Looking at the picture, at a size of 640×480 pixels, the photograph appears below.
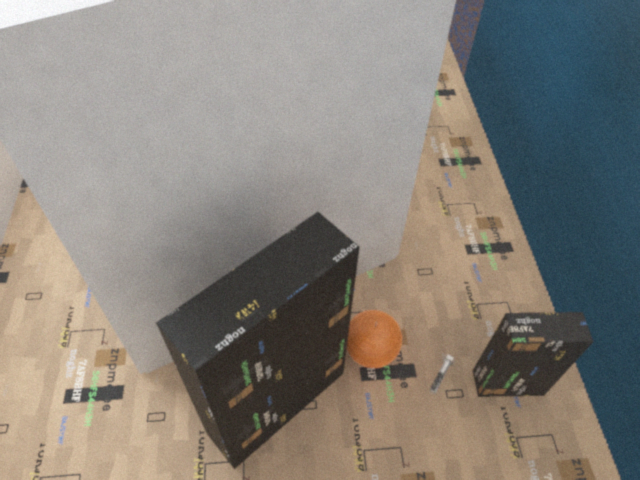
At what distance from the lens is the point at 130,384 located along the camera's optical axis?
74.5cm

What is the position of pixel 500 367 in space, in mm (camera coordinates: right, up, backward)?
(219, -155, -666)

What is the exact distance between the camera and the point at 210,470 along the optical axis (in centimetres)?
68.0

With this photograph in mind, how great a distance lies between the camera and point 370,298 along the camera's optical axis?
0.83 metres

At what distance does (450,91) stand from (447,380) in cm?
63.8

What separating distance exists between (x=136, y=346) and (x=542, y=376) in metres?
0.51

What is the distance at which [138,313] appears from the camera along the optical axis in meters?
0.65

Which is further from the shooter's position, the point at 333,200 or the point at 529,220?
the point at 529,220

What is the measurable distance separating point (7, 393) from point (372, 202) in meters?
0.55

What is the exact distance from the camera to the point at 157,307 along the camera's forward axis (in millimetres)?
656

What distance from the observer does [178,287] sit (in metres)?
0.65

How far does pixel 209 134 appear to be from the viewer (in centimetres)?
50.3

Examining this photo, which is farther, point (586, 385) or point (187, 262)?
point (586, 385)

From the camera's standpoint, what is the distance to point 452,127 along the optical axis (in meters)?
1.07

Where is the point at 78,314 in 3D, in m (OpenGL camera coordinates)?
(-0.356, -0.110, -0.808)

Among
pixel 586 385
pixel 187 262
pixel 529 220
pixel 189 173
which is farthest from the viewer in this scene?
pixel 529 220

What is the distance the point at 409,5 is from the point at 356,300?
44.7cm
